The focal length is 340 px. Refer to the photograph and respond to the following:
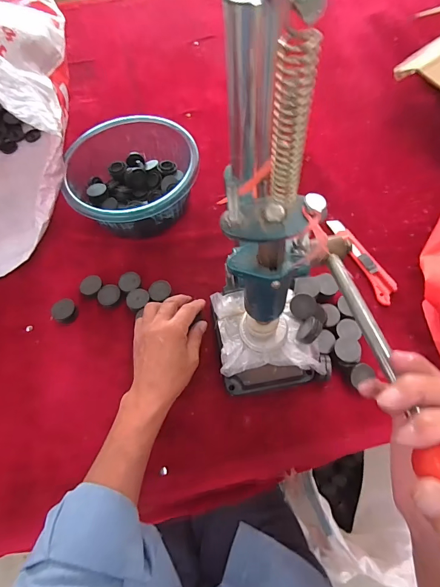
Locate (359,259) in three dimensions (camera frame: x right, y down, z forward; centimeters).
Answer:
(20.7, -5.1, 51.2)

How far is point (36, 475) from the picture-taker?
1.366 feet

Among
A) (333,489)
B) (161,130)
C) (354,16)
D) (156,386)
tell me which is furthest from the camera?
(354,16)

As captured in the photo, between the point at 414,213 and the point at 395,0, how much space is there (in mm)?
685

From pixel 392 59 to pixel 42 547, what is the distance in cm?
103.7

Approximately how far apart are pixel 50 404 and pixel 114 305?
0.505 feet

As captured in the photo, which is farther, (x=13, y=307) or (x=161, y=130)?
(x=161, y=130)

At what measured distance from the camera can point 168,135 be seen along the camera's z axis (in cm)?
58.8

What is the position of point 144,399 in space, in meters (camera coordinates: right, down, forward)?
(-0.084, 0.118, 0.385)

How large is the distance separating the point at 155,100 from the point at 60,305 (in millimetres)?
516

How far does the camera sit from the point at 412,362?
24.8 cm

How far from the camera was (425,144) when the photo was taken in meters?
0.637

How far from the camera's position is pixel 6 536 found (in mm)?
395

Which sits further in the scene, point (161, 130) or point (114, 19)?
point (114, 19)

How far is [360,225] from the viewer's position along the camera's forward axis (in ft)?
1.805

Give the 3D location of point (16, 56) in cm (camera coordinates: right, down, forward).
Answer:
(-33.9, -39.5, 57.3)

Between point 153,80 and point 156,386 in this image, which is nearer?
point 156,386

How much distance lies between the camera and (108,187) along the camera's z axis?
592 mm

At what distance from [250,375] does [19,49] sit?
0.649 meters

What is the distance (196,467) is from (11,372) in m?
0.285

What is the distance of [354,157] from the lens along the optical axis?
0.626 meters

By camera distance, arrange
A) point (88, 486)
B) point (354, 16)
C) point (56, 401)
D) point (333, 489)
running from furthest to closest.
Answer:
1. point (354, 16)
2. point (333, 489)
3. point (56, 401)
4. point (88, 486)

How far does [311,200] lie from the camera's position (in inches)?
9.52
